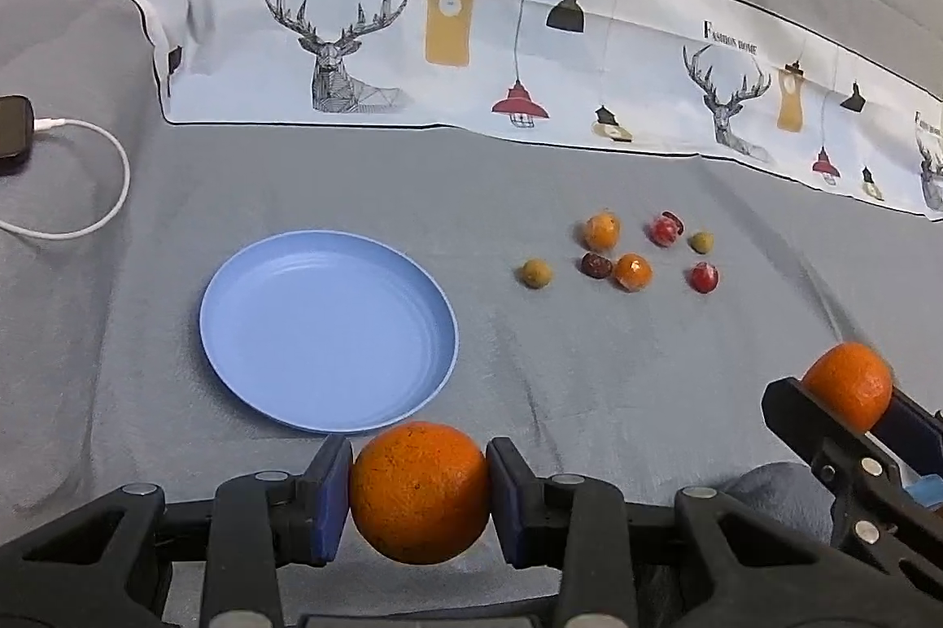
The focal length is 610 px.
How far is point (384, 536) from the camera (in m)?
0.12
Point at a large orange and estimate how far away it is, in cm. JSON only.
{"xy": [420, 482], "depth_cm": 12.3}
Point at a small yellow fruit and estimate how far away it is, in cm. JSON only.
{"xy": [532, 273], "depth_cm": 56.4}
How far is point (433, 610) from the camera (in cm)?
35.2
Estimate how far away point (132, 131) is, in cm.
49.3
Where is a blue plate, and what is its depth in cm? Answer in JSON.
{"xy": [329, 332], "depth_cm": 47.5}
